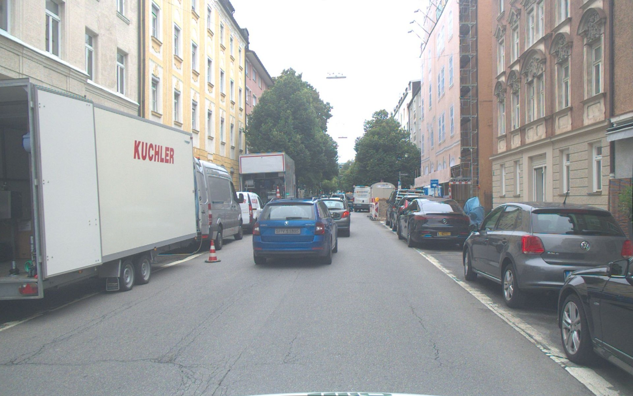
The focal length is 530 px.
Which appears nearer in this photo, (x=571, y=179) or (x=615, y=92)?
(x=615, y=92)

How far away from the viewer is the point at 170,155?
1098 centimetres

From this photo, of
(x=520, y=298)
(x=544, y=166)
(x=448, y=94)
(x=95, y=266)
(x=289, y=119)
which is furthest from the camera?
(x=289, y=119)

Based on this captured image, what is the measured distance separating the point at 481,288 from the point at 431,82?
1635 inches

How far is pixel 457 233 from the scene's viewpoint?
15.7 m

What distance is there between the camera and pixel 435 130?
153 feet

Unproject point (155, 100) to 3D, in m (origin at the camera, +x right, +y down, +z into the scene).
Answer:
(-9.23, -5.00, 29.57)

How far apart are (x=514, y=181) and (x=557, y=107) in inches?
263

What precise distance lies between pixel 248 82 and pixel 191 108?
21020mm

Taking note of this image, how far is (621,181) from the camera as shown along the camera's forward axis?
1704 cm

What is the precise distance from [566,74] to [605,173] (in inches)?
224

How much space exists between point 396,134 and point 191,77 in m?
32.8

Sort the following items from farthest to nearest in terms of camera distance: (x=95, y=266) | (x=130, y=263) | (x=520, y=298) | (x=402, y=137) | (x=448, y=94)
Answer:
(x=402, y=137), (x=448, y=94), (x=130, y=263), (x=95, y=266), (x=520, y=298)

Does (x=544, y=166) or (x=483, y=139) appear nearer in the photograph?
(x=544, y=166)

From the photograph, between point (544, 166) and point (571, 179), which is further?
point (544, 166)

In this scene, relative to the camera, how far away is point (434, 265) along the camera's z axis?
39.4 feet

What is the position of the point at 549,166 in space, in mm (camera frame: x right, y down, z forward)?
(10140, -1216, 23713)

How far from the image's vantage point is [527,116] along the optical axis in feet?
86.4

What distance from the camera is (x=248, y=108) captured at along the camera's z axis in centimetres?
5530

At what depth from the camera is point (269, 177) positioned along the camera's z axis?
3142 centimetres

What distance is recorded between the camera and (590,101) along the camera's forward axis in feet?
64.2

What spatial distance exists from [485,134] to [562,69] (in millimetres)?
13735

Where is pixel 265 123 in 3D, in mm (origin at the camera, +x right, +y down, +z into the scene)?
(-5059, -6078, 47572)
